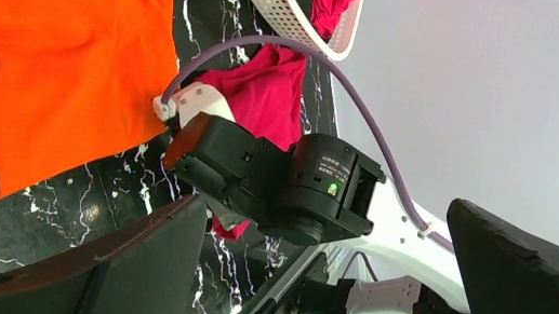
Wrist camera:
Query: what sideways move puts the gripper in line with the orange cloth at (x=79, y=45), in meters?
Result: 0.206 to the left
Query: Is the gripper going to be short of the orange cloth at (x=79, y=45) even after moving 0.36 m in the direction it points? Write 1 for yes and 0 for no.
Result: 0
